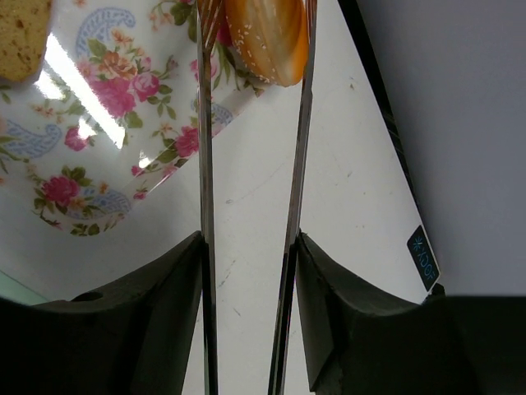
Increasing the gripper's distance from the flowered plate at (x=99, y=127) requires a lateral move to the right.
To line the bread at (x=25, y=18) up with the gripper, the robot's other arm would have to move it in this image to the right.
Taking the bread as reference, the small glossy orange-brown bun appears on the right side in the photo.
Vertical direction of the flowered plate at (x=99, y=127) from the bread in the frame: down
